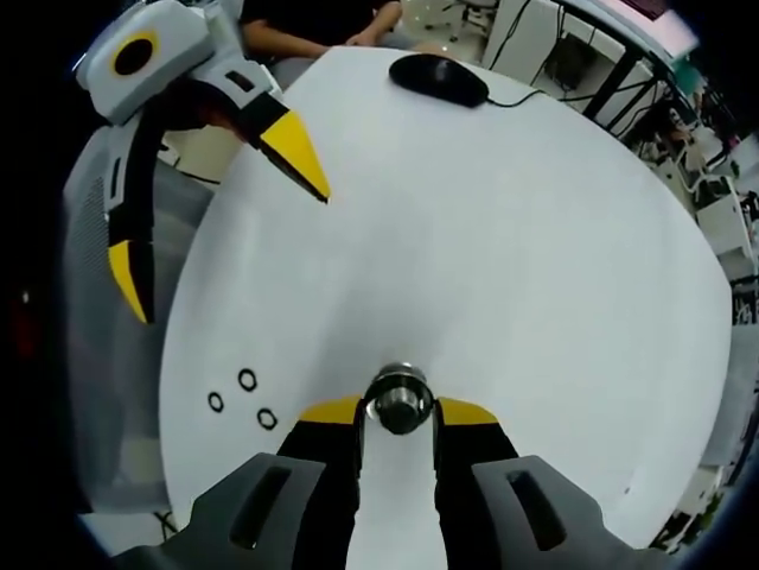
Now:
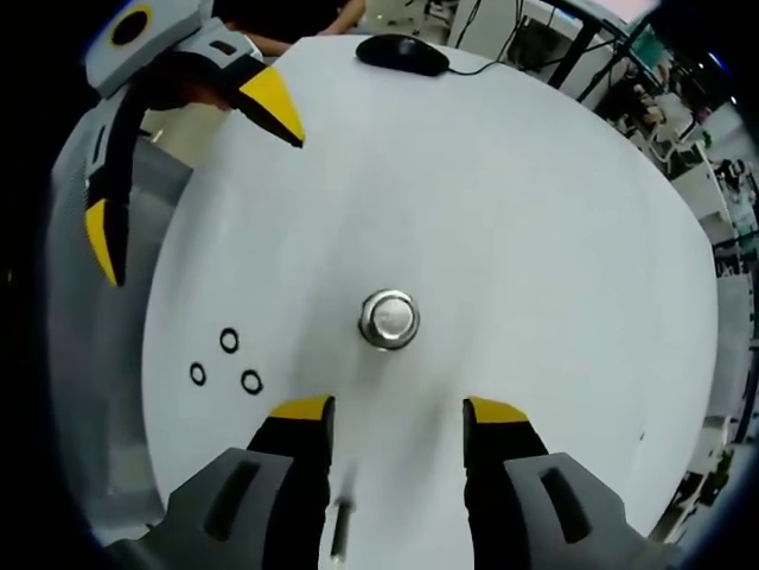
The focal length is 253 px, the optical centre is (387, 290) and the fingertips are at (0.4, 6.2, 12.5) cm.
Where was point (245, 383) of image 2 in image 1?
[261, 420]
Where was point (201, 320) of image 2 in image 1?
[220, 354]
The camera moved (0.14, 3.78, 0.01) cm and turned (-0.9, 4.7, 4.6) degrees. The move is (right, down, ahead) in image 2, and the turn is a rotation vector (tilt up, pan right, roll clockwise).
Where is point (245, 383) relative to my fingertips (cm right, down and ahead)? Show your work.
Same point in image 1: (261, 420)
Lens distortion: too large to triangulate
Depth ≈ 15.3 cm
Right of the camera ≈ -10.2 cm
Down from the camera ≈ 6.7 cm
Offset = (right, down, depth) − fingertips = (-10.2, 6.7, 15.3) − (0.4, 6.2, 12.5) = (-10.6, 0.5, 2.8) cm
Between the fingers? no
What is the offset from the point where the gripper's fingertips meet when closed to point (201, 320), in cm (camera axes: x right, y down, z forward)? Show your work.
Same point in image 1: (220, 354)
Lens distortion: too large to triangulate
Depth ≈ 15.8 cm
Right of the camera ≈ -14.6 cm
Down from the camera ≈ 2.3 cm
Offset = (right, down, depth) − fingertips = (-14.6, 2.3, 15.8) − (0.4, 6.2, 12.5) = (-15.0, -3.9, 3.3) cm
Between the fingers? no
